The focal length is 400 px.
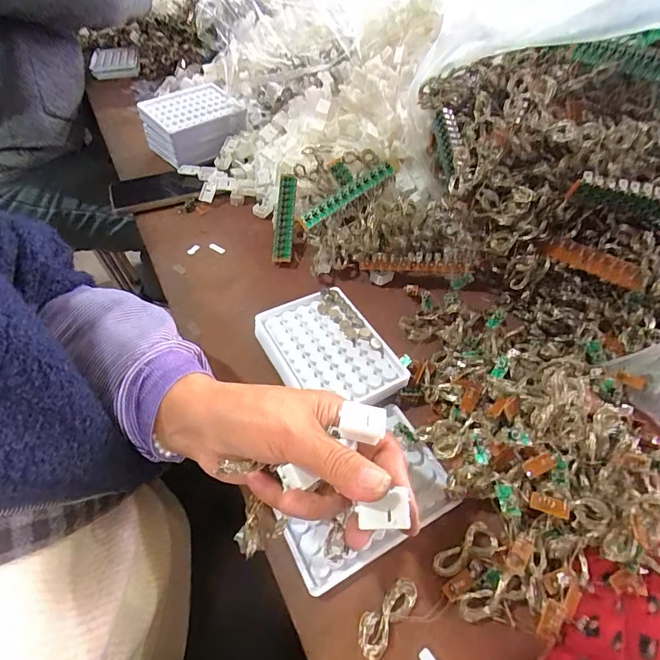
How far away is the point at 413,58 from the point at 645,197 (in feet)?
1.412

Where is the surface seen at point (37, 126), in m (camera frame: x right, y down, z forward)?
(-0.571, -0.396, 0.776)

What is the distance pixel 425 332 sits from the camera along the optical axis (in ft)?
1.338

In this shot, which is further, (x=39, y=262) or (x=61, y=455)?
(x=39, y=262)

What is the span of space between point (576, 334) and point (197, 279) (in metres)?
0.406

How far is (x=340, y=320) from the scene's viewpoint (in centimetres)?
39.1

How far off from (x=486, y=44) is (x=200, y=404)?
1.662ft

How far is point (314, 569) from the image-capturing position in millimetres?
273

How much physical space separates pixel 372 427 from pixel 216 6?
0.609m

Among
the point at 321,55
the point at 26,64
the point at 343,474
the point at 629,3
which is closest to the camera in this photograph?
the point at 343,474

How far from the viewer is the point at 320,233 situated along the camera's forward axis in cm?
49.8

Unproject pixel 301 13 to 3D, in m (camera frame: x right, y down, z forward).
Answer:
(-0.058, -0.644, 0.809)

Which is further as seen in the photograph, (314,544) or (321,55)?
(321,55)

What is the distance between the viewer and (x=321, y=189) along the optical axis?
0.530 m

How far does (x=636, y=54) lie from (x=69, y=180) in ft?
3.246

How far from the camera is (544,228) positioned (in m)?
0.430

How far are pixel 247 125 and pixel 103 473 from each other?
0.563 m

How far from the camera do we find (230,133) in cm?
62.9

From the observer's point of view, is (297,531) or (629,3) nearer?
(297,531)

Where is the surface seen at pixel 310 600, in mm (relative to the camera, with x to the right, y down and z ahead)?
(-13, 180, 264)

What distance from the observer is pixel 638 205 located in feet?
1.188

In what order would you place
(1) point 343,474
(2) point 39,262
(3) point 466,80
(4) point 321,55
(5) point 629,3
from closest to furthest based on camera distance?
(1) point 343,474, (2) point 39,262, (5) point 629,3, (3) point 466,80, (4) point 321,55

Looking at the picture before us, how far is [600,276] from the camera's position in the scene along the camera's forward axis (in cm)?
40.6
